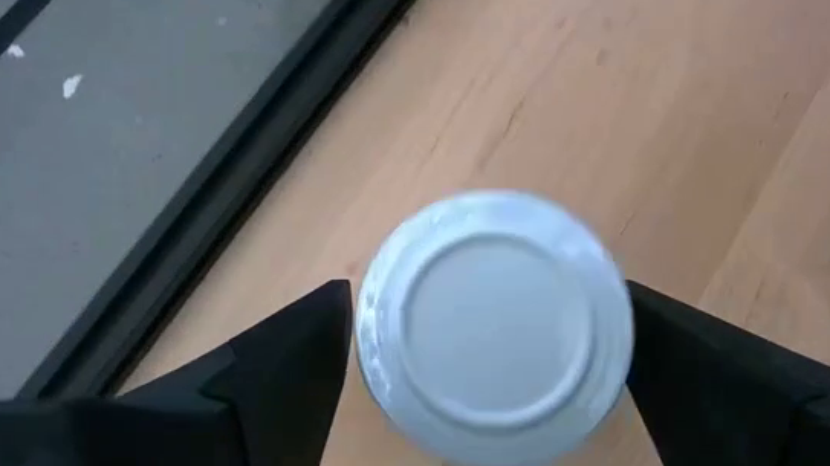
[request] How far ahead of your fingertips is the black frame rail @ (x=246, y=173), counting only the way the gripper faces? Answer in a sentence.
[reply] The along-axis distance from the fingertips to the black frame rail @ (x=246, y=173) works out to 2.9 in.
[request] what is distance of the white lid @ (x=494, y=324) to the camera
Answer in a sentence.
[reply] In this image, the depth of the white lid @ (x=494, y=324) is roughly 3.0 in.
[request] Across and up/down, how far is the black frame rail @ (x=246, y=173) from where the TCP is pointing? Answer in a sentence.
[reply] Getting the TCP in line with the black frame rail @ (x=246, y=173) takes 3.0 in to the left and 0.5 in up.
